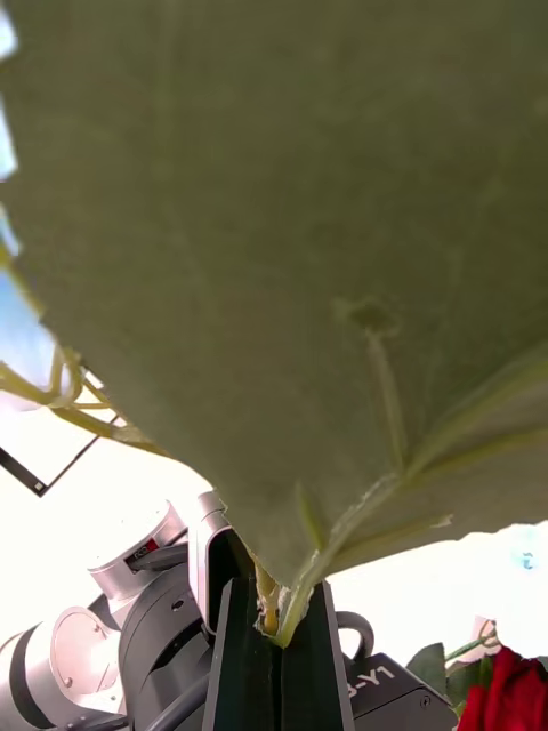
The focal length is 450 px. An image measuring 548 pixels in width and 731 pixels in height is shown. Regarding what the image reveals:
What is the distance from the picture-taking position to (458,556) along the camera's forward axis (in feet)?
1.471

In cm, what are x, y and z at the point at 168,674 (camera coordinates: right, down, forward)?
(-4.0, 12.3, 17.8)

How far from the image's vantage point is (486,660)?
12.46 inches

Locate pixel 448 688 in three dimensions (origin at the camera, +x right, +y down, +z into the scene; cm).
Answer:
(13.9, 24.8, 34.3)

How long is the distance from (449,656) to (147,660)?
307 mm

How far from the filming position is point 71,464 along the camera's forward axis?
179.6cm

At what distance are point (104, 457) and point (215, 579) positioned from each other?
1801 millimetres

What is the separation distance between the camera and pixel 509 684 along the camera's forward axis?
0.288 metres

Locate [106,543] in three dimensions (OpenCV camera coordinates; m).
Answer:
(-0.103, 0.113, 0.286)

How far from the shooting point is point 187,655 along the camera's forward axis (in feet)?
0.590

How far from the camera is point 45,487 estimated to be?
1.715 m

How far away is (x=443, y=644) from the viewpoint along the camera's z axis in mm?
396

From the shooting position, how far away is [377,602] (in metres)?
0.473

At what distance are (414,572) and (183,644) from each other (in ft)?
1.148

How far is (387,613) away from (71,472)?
62.60 inches

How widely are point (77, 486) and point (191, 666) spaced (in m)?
1.709

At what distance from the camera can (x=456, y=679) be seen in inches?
13.39
